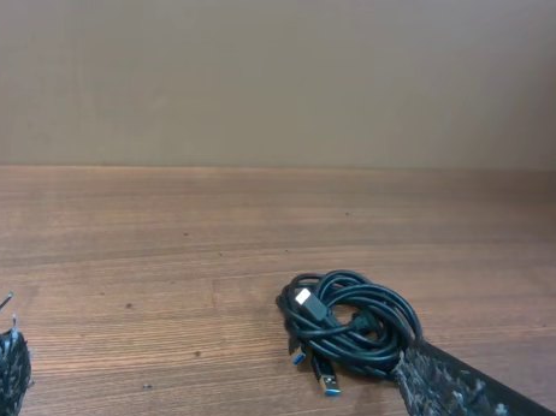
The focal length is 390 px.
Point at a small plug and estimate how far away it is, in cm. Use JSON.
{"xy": [320, 364], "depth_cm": 30.5}
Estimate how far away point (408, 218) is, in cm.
54.2
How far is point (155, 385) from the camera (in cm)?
28.4
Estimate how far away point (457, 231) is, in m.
0.524
